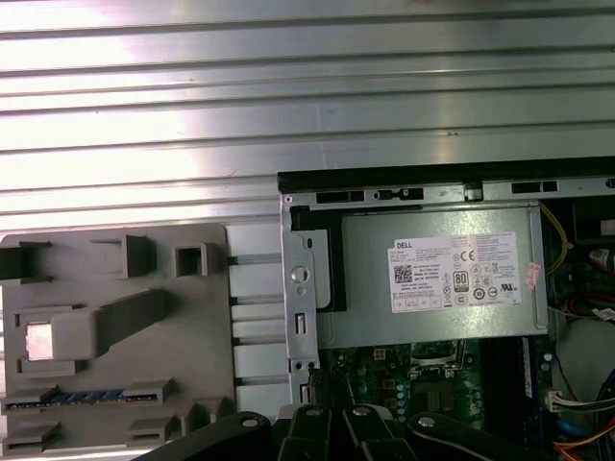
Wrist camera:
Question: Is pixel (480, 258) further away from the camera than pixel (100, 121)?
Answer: nope

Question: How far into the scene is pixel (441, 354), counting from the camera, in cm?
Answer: 36.0

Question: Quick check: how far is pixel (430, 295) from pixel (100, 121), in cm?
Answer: 35.7

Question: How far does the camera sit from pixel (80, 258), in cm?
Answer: 36.9

